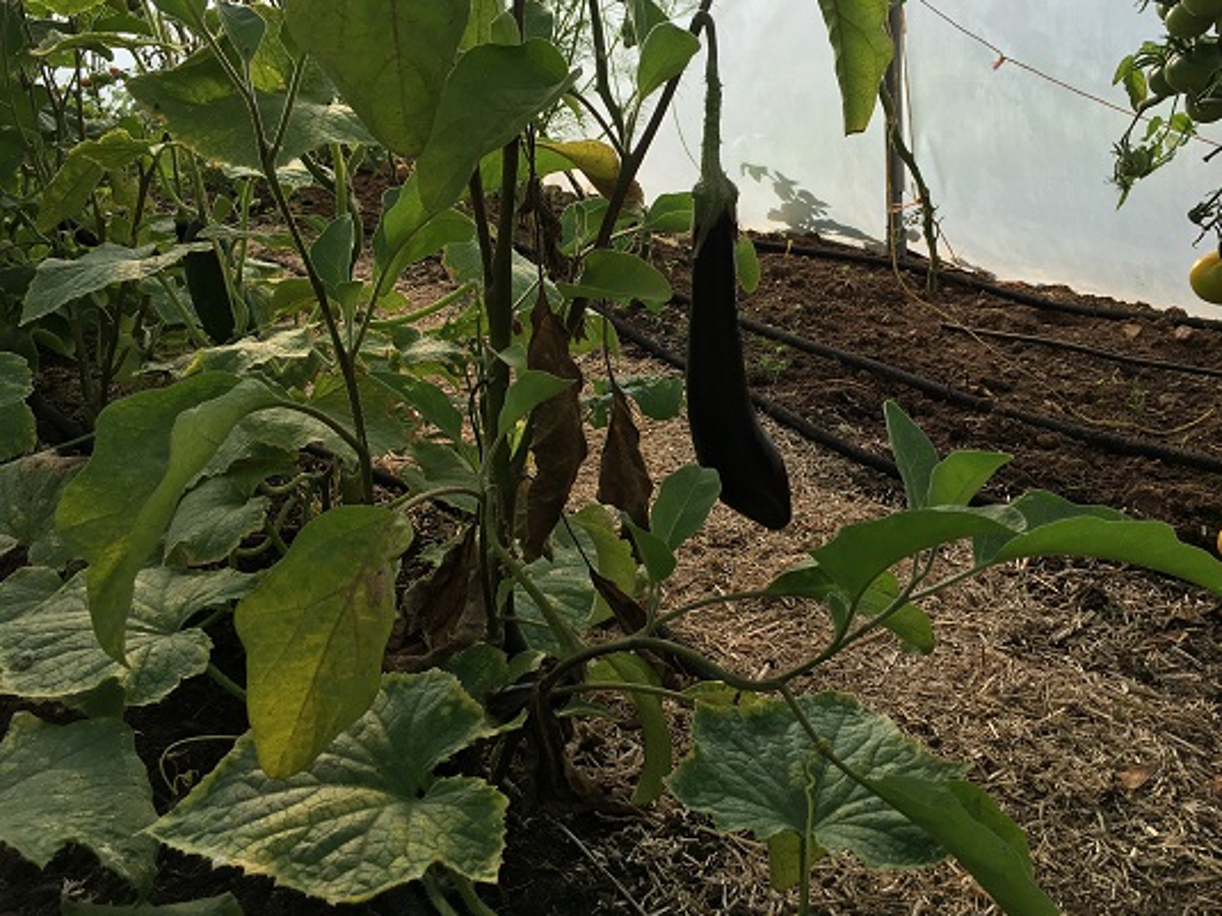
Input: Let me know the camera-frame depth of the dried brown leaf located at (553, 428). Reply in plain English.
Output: About 108.3 centimetres from the camera.
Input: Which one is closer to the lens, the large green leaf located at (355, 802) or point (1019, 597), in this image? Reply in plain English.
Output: The large green leaf located at (355, 802) is closer to the camera.
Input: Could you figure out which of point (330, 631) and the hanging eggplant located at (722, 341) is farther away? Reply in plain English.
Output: My answer is the hanging eggplant located at (722, 341).
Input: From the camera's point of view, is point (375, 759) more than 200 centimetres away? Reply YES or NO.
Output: NO.
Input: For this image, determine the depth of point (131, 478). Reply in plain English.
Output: Approximately 98.0 centimetres.
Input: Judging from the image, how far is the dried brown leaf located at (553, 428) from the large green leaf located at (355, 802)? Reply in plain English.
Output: Straight line: 22.7 centimetres.
